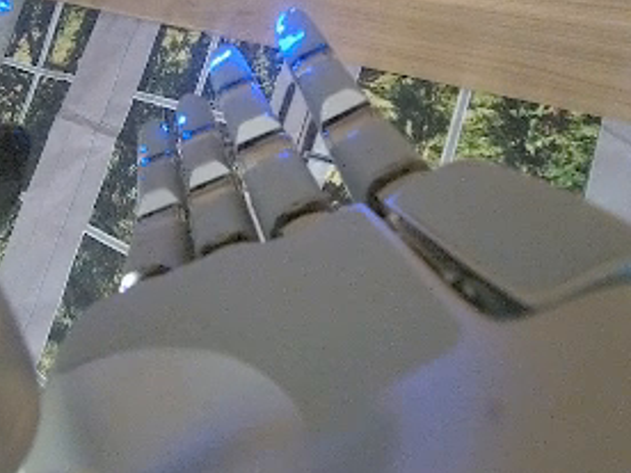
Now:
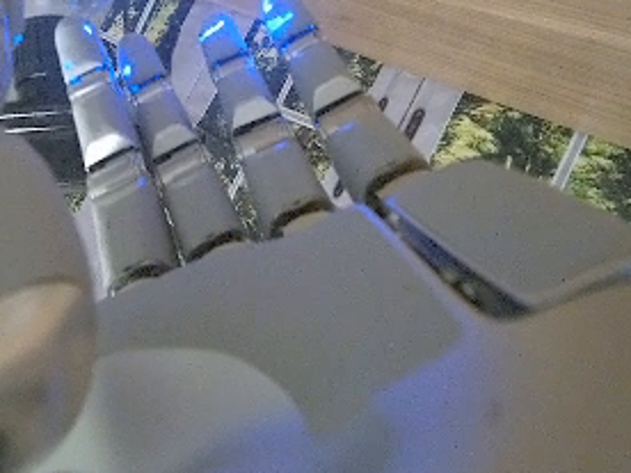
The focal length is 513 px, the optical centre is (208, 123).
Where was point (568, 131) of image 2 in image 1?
[454, 89]
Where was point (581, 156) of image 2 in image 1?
[468, 110]
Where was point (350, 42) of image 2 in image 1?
[255, 34]
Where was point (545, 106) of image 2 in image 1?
[432, 69]
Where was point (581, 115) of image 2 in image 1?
[463, 73]
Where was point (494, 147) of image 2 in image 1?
[395, 114]
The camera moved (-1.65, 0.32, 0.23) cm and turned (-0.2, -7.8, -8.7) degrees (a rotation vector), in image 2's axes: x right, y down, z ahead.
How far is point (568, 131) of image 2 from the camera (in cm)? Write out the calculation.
Match in image 1: (454, 89)
Lens distortion: small
Without the rotation = (454, 89) rotated by (0.2, 7.8, 8.7) degrees = (549, 131)
Shift in x = 549 - 568 = -19 px
Pixels from centre = 549 - 208 = 341 px
Depth = (focal length * move right - pixels from centre * move ahead) / shift = (513 * (-1.65) - 341 * 0.23) / (-19) = (-846.45 - 78.43) / (-19) = -924.88 / (-19) = 48.7 cm
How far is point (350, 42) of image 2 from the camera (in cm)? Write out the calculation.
Match in image 1: (255, 34)
Lens distortion: small, but non-square pixels can throw off triangulation
Depth by eye ~ 62.8 cm
